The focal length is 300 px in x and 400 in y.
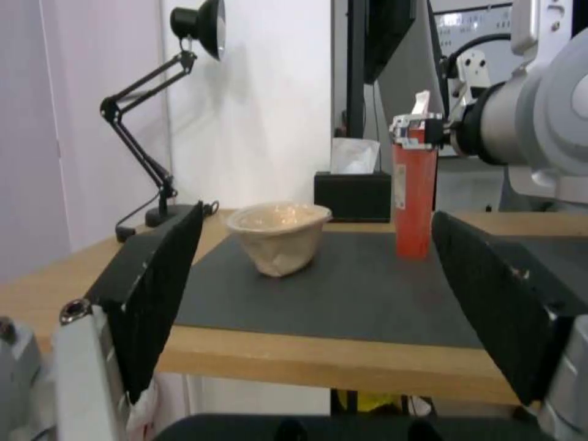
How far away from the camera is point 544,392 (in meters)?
0.075

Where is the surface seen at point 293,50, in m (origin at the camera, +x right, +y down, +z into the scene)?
(0.002, -0.388, 0.899)

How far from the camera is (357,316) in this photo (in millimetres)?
367

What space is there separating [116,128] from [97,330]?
2.855 ft

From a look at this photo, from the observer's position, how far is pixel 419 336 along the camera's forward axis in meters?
0.327

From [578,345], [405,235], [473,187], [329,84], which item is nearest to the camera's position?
[578,345]

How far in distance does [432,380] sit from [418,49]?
1.692 meters

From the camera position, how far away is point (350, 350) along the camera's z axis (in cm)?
31.7

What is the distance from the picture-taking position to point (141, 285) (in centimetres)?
8.5

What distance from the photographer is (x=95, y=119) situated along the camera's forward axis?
976mm

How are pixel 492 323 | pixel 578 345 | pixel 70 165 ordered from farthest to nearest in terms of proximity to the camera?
pixel 70 165 → pixel 492 323 → pixel 578 345

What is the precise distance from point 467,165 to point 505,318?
3.017m

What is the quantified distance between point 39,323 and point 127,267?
0.408 meters

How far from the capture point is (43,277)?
512 millimetres

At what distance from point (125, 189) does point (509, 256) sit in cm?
111.2

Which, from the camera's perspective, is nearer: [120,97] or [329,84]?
[120,97]

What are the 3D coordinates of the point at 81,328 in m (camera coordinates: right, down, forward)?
(-0.050, 0.019, 0.071)

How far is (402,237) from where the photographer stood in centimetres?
52.7

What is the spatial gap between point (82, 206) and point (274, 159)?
0.678 metres

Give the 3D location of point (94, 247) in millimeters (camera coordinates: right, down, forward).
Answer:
(-435, 42, 650)

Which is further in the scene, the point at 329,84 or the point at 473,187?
the point at 473,187

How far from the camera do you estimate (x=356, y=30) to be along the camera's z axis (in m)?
0.976

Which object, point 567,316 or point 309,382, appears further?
point 309,382
